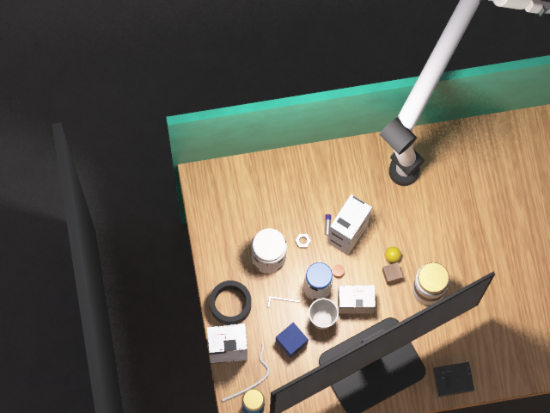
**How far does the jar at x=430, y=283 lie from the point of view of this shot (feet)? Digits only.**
15.4

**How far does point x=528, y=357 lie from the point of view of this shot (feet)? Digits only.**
15.7

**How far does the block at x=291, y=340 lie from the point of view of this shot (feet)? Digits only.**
15.6

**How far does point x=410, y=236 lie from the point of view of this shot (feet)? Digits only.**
16.0

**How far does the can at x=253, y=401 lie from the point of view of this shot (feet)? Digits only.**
15.2

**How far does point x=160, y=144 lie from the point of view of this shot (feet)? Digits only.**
18.2

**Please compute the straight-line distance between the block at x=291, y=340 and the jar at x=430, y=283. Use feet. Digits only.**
1.2

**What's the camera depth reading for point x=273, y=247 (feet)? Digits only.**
15.5

